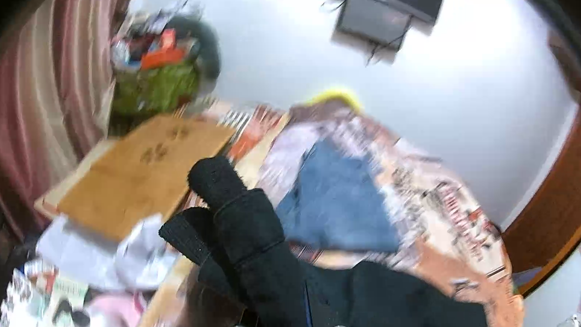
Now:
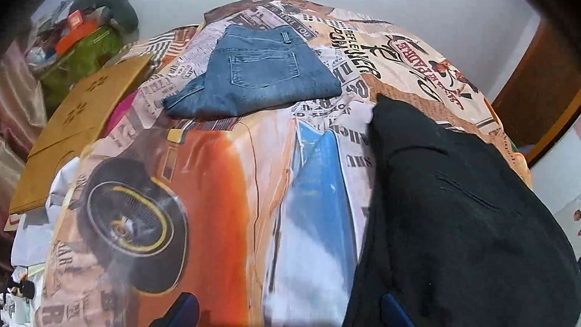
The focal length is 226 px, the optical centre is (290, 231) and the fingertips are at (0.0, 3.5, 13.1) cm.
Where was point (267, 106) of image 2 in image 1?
[343, 248]
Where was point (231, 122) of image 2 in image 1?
[313, 254]
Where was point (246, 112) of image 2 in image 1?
[326, 248]
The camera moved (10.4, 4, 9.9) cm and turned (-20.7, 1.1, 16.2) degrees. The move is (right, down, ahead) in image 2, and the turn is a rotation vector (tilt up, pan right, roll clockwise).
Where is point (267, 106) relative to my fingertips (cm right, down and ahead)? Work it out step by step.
Same point in image 1: (343, 248)
Lens distortion: too large to triangulate
Depth ≈ 27.2 cm
Right of the camera ≈ -3.1 cm
Down from the camera ≈ -17.1 cm
Offset = (right, down, depth) - fingertips = (-3.1, -17.1, 27.2) - (0.0, 3.5, 13.1) = (-3.1, -20.6, 14.1) cm
If I closed now, would that point be between the fingertips? no
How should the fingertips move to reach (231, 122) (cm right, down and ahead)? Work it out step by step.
Same point in image 1: (313, 254)
Lens distortion: too large to triangulate
Depth ≈ 27.6 cm
Right of the camera ≈ -8.1 cm
Down from the camera ≈ -14.9 cm
Offset = (right, down, depth) - fingertips = (-8.1, -14.9, 27.6) - (0.0, 3.5, 13.1) = (-8.1, -18.4, 14.5) cm
If I closed now, would that point be between the fingertips? no
